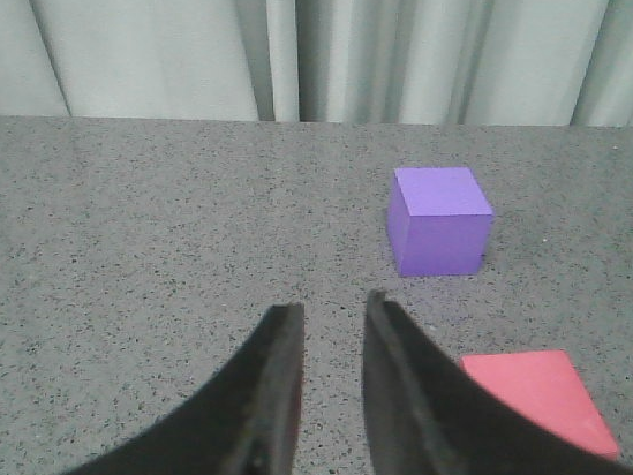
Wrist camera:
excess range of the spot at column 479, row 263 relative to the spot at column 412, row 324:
325 millimeters.
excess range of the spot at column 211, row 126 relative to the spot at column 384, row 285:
173 millimeters.
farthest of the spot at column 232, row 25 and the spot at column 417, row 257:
The spot at column 232, row 25.
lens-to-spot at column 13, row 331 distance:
382 millimeters.
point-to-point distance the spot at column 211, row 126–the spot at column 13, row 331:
292 millimeters.
